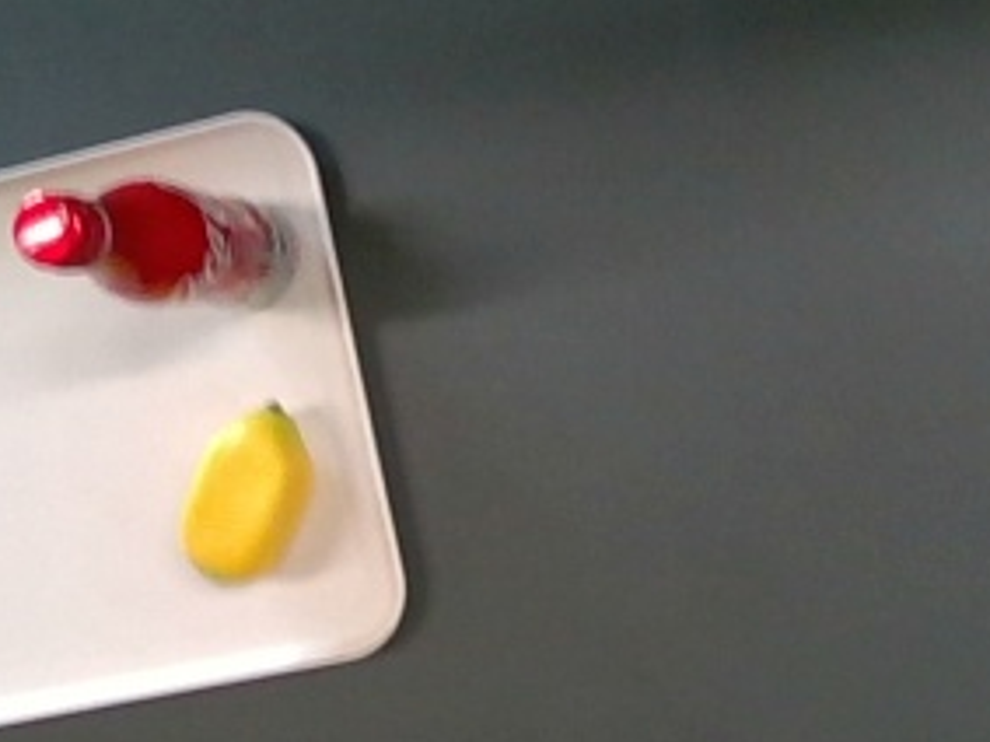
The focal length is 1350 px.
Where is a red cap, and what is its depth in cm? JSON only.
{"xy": [61, 232], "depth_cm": 47.3}
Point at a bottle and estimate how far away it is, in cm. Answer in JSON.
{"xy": [148, 239], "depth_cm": 50.7}
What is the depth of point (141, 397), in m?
0.661
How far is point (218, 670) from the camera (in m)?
0.657
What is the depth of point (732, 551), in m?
0.637
